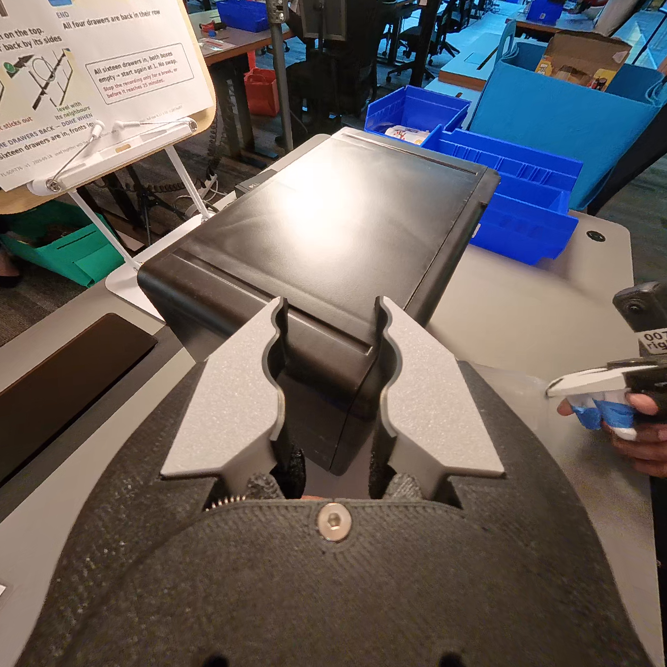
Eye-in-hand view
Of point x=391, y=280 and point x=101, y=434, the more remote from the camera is point x=101, y=434.
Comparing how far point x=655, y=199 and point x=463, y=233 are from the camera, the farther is point x=655, y=199.
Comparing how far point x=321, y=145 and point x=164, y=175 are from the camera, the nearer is point x=321, y=145.
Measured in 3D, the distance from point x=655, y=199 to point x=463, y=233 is 355.2 cm.
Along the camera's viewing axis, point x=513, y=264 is 50.7 cm out.
